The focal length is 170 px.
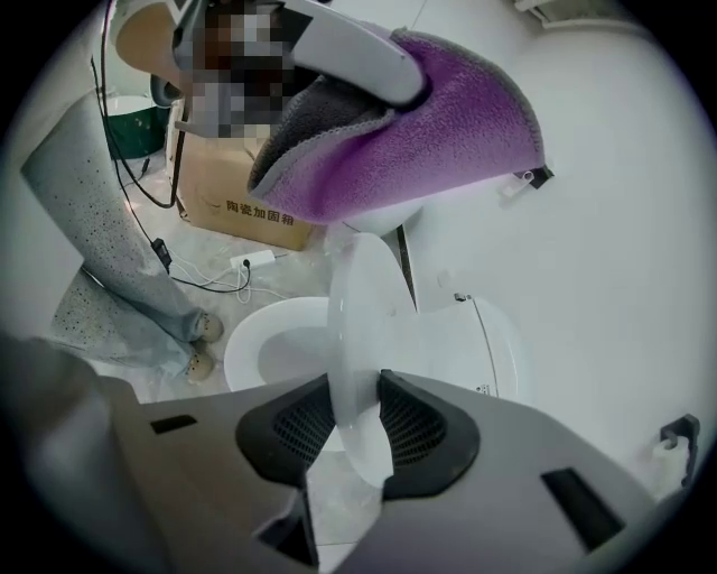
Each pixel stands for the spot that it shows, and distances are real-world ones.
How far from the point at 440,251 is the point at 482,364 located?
31.95 inches

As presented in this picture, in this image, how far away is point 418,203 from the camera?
3.591 ft

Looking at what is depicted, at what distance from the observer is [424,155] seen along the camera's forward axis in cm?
6.4

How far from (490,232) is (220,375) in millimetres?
1349

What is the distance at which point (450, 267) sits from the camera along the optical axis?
0.895 metres

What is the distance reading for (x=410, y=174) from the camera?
73mm

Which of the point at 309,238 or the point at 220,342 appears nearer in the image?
the point at 220,342

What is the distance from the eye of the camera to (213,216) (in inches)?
26.99

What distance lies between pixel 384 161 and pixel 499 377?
1.522ft

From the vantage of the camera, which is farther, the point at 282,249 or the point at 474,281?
the point at 282,249

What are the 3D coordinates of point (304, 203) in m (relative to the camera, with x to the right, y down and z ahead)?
(-0.036, -0.054, 0.099)

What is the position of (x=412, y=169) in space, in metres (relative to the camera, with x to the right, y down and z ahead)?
(0.026, -0.058, 0.071)

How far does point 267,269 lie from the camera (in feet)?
2.679

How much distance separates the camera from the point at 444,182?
7.2 cm

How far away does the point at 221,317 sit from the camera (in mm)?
605

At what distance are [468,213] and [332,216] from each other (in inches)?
41.76

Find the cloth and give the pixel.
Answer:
(448, 122)

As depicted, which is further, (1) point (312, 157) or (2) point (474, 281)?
(2) point (474, 281)
